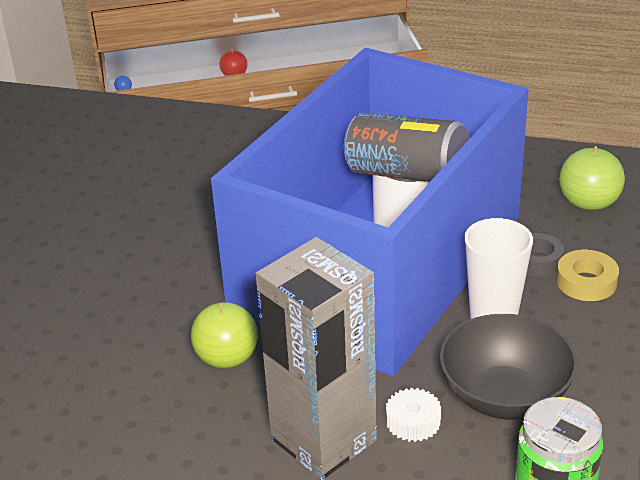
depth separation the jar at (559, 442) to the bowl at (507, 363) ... 20.9 cm
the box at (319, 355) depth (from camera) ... 94.1 cm
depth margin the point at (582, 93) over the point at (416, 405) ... 228.8 cm
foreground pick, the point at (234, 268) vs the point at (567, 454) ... the point at (567, 454)
